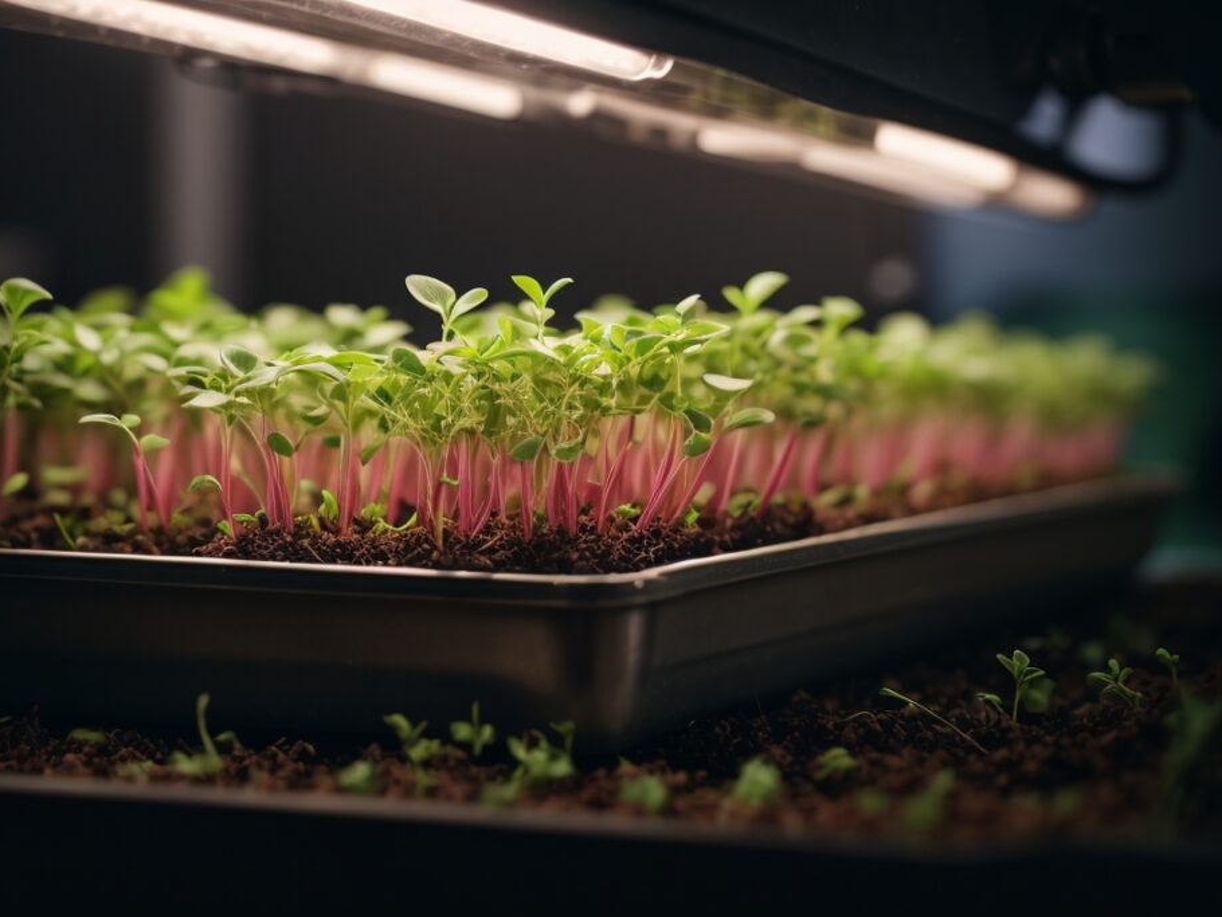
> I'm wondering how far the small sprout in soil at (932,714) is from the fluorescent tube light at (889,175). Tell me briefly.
22.8 centimetres or so.
